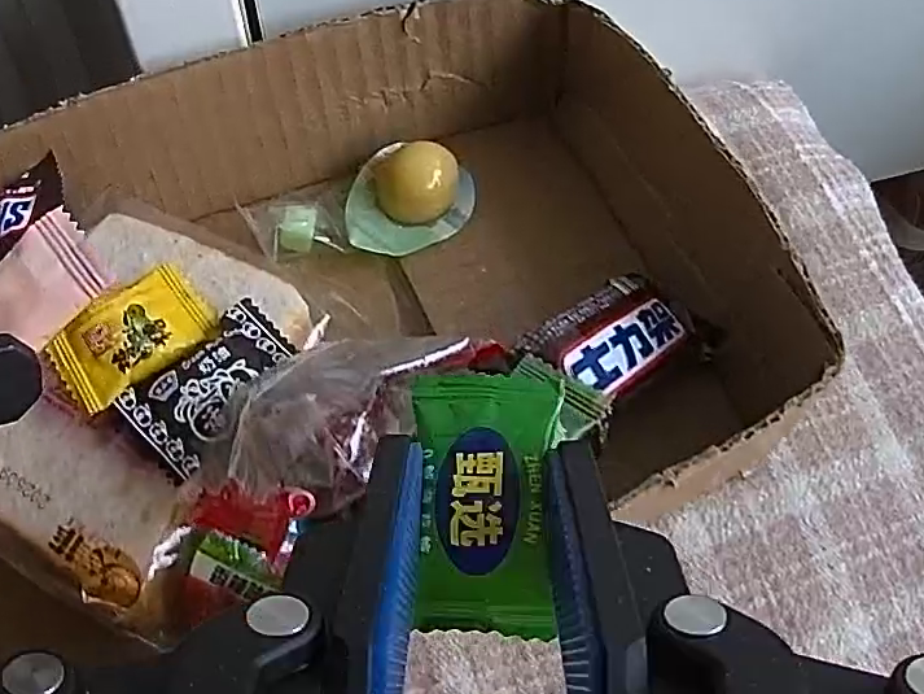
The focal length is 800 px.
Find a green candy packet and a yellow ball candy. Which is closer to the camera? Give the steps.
Green candy packet: at (486, 427), depth ≈ 12.5 cm
Yellow ball candy: at (415, 182), depth ≈ 26.0 cm
Comparison: 12.5 < 26.0
Answer: green candy packet
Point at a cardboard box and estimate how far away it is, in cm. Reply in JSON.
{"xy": [601, 175], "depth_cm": 28.4}
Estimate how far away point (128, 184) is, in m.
0.25
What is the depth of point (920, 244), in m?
0.59
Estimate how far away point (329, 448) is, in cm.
16.5
